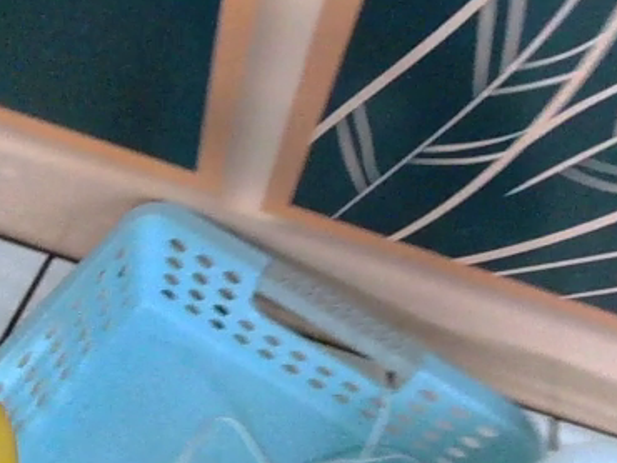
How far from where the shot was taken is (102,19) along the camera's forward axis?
0.222m

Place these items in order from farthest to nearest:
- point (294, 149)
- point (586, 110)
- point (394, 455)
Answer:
1. point (394, 455)
2. point (294, 149)
3. point (586, 110)

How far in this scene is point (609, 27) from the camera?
0.585 ft

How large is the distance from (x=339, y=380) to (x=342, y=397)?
12 mm

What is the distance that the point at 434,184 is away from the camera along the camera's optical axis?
0.249 m

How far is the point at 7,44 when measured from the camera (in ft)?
0.801

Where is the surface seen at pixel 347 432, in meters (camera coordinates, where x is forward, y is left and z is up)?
(0.340, -0.020, -0.102)

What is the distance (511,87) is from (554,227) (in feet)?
0.237

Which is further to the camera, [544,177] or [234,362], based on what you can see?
[234,362]

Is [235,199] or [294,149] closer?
[294,149]

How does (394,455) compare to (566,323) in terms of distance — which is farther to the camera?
(394,455)

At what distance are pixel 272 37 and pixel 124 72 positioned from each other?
64 millimetres

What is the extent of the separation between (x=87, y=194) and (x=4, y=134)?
0.045 meters

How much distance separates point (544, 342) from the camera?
0.318 metres

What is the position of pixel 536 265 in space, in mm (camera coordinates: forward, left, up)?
(274, -95, -14)

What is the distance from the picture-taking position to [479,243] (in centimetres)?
27.2

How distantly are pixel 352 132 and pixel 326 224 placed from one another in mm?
60

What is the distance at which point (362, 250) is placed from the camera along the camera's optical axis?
295 mm

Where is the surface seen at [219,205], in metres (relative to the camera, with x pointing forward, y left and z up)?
(0.295, 0.039, 0.012)

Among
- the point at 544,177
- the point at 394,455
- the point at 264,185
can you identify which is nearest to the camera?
the point at 544,177

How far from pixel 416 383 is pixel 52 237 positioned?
0.203 meters

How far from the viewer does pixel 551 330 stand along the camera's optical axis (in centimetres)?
30.8

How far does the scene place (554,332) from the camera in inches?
12.14
